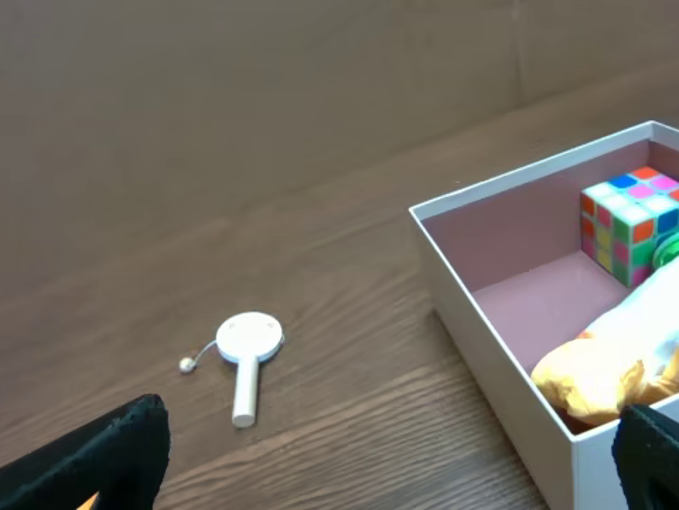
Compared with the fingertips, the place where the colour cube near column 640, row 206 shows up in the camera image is higher.
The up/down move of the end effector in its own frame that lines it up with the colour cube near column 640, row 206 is 3 cm down.
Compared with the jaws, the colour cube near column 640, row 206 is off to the right.
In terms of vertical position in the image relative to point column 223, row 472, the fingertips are further up.
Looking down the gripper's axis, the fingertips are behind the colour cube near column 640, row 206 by 22 cm.
